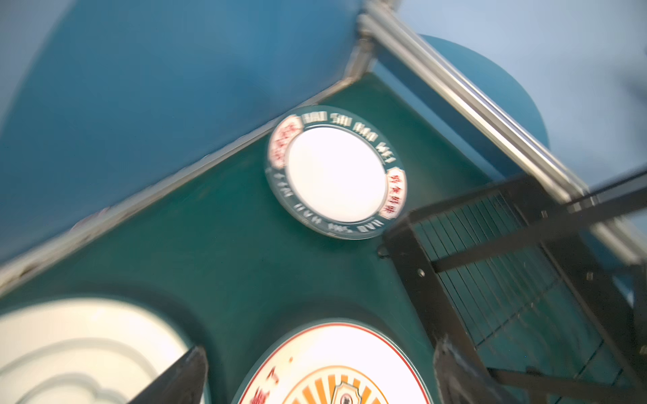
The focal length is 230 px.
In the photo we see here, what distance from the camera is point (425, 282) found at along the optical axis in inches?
9.25

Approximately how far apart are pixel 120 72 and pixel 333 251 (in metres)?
0.25

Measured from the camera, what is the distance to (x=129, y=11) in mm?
177

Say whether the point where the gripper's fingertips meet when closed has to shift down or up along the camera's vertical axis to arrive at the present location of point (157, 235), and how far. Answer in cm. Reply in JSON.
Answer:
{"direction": "up", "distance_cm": 4.0}

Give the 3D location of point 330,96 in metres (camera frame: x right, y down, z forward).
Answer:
(0.021, -0.203, 0.388)

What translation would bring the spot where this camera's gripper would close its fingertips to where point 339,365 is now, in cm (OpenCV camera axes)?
(2.1, 7.9, 12.9)

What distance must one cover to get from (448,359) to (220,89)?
0.32 metres

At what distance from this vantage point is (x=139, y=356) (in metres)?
0.18

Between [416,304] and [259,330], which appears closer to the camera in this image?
[259,330]

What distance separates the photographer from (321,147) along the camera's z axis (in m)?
0.32

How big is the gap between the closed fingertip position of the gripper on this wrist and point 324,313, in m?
0.16

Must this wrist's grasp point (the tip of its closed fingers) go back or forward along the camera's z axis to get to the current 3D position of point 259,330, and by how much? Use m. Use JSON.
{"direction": "forward", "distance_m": 0.129}

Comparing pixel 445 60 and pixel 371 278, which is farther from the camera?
pixel 445 60

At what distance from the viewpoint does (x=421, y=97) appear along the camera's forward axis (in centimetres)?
42.5

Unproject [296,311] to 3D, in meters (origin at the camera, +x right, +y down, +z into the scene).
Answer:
(-0.023, 0.086, 0.238)

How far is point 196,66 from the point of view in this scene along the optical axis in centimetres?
23.5

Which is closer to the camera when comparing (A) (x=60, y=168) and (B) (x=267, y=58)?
(A) (x=60, y=168)

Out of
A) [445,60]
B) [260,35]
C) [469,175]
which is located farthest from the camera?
[469,175]

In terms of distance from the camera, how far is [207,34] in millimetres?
225

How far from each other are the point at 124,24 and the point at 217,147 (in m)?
0.12

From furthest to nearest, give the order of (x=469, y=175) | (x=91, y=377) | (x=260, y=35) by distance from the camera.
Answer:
(x=469, y=175)
(x=260, y=35)
(x=91, y=377)

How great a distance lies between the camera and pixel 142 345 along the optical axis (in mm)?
186

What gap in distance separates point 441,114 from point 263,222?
0.38 meters

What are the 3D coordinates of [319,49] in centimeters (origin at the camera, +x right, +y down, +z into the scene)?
(0.1, -25.2, 35.1)

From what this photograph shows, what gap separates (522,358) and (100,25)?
1.725ft

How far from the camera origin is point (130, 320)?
0.19 metres

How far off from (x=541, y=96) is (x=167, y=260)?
518 millimetres
